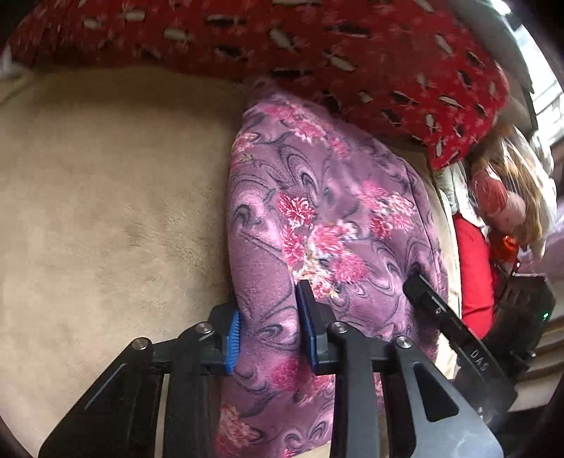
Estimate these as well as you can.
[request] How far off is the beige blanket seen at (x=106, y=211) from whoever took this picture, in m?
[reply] 0.135 m
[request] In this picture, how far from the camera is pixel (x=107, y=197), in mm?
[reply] 137 mm
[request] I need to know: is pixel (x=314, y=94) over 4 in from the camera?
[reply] Yep
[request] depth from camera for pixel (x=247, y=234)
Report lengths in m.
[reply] 0.121 m
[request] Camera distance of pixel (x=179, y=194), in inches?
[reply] 6.4 in
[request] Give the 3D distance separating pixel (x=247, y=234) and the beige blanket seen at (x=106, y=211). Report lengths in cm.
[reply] 12.1 cm
